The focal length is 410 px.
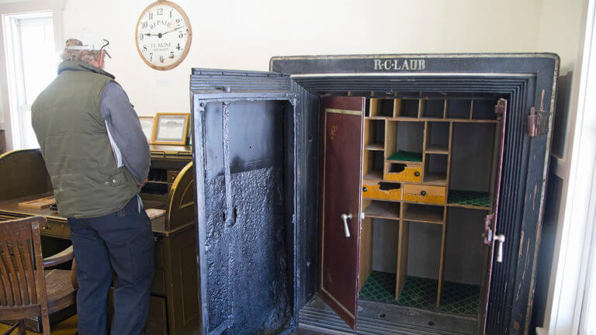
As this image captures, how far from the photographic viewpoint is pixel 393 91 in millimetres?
2266

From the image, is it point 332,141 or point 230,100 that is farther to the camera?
point 332,141

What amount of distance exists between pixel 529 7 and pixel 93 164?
2702mm

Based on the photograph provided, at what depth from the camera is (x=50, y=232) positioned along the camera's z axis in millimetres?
2680

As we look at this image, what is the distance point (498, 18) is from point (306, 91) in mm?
1331

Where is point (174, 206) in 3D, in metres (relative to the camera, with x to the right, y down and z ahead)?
(-0.73, 0.23, 2.42)

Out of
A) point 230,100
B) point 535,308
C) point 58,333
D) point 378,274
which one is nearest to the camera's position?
point 230,100

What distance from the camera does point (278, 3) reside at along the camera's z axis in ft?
9.84

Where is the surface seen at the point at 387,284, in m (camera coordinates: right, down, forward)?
(0.72, 0.93, 3.25)

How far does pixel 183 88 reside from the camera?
3.32 meters

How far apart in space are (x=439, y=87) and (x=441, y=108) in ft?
3.35

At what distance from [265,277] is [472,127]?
6.33ft

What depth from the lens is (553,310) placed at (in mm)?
1868

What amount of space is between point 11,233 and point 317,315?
1717 mm

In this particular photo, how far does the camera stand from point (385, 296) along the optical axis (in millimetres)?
3025

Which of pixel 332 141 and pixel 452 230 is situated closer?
pixel 332 141

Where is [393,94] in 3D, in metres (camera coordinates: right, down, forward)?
(0.59, -0.45, 2.51)

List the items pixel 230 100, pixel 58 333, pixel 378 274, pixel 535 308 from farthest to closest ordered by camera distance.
1. pixel 378 274
2. pixel 58 333
3. pixel 535 308
4. pixel 230 100

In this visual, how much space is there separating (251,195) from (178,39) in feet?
5.80

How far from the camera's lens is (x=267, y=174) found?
2.22 m

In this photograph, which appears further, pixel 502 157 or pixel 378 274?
pixel 378 274

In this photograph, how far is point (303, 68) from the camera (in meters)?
2.26

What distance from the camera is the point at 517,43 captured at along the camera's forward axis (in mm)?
2547
